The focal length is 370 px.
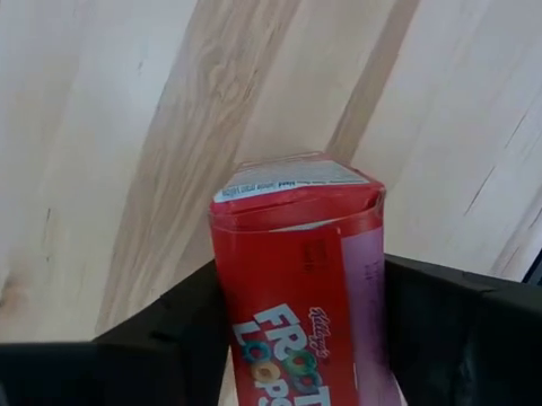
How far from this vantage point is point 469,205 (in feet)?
0.604

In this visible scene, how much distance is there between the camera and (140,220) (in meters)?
0.176

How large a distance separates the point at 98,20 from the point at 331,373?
0.547 feet

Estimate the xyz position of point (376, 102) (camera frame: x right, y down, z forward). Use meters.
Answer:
(0.049, -0.047, 0.172)

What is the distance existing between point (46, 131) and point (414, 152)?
0.568ft

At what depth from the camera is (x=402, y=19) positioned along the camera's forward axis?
165 millimetres

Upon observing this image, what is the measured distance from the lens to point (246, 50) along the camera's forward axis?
0.164 m

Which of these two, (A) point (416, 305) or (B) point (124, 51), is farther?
(B) point (124, 51)

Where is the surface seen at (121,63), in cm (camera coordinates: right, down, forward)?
(-6.7, -6.2, 16.2)

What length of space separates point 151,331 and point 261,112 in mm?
127

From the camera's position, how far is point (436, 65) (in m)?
0.170

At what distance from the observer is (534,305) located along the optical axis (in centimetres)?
5.2

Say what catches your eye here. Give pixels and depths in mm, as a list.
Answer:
- red cereal box (300, 294): 80 mm

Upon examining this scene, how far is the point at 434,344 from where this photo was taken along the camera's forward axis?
67mm

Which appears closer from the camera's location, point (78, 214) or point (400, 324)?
point (400, 324)

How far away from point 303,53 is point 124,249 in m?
0.126

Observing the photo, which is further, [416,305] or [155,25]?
[155,25]

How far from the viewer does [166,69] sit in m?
0.163
